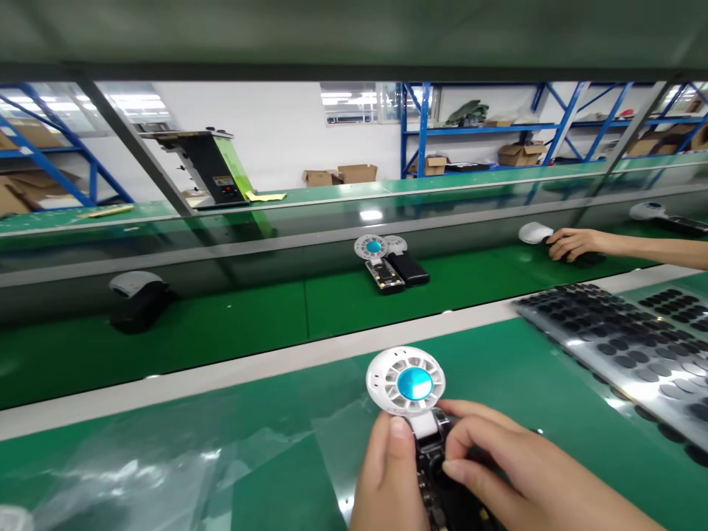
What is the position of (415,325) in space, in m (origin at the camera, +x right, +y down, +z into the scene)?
(0.090, 0.115, 0.324)

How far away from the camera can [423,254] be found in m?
0.493

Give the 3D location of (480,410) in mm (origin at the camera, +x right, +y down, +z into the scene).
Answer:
(97, 146, 165)

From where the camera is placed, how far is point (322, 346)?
0.311 metres

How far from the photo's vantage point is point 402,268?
409 mm

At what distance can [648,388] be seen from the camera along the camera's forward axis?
196 millimetres

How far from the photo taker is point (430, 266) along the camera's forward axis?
44.6 cm

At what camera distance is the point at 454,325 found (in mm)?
309

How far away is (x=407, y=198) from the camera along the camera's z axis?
10.962 ft

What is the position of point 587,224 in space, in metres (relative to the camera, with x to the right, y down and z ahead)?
(1.386, -0.323, 1.227)

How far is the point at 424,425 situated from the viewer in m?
0.172

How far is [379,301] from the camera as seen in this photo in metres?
0.384

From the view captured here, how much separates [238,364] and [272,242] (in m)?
0.800

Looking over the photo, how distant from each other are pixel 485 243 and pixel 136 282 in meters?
0.697

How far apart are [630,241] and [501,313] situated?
0.295 m
